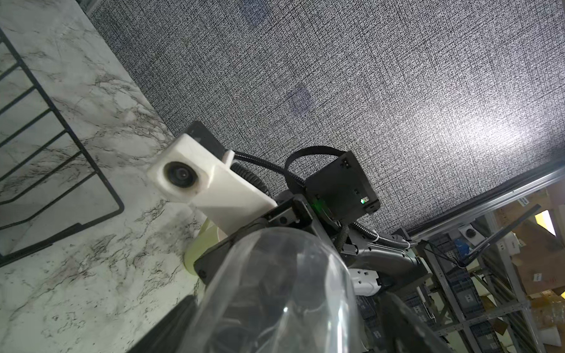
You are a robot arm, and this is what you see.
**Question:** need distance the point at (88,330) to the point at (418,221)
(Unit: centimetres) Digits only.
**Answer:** 77.9

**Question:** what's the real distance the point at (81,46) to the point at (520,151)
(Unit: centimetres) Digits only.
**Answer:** 110.2

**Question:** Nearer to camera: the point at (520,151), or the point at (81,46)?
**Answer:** point at (81,46)

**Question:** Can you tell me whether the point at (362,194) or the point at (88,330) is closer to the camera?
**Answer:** point at (362,194)

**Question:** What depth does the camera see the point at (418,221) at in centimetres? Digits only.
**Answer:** 65.6

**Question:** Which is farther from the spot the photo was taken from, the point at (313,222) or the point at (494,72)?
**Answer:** point at (494,72)

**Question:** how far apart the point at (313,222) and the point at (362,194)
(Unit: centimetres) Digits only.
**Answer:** 7.7

